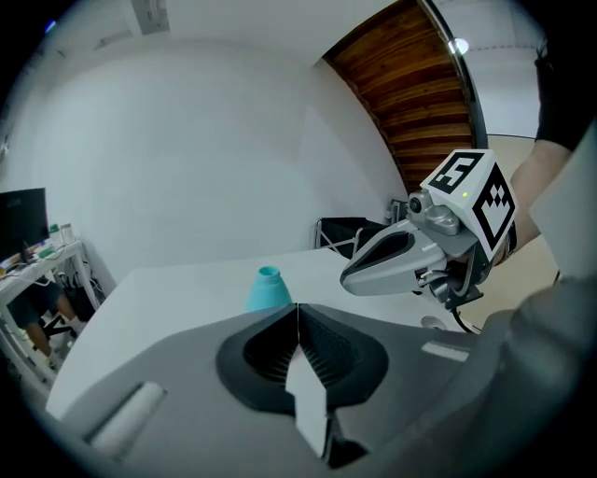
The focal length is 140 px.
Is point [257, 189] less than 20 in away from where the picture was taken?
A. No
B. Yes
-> A.
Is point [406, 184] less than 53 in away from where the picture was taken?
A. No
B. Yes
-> A.
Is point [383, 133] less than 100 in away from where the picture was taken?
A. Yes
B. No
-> A.
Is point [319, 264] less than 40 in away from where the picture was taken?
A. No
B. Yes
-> B.
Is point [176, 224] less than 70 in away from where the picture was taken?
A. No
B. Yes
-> B.
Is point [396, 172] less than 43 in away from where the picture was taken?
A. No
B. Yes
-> A.
